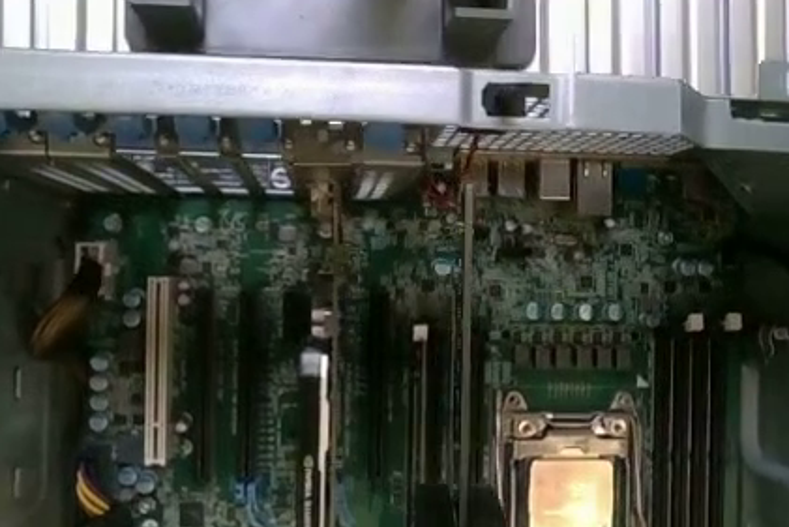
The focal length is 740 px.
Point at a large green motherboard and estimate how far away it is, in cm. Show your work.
Position in the image: (210, 282)
Opposite edges: (84, 413), (649, 381)
Apparent size = sqrt((649 - 84)^2 + (413 - 381)^2) = 566 px
Real size ≈ 27.5 cm
Depth = focal length * real size / apparent size = 740 * 27.5 / 566 = 36.0 cm
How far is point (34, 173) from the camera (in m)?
0.27
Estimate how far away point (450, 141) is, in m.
0.25
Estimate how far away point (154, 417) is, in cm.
33.3
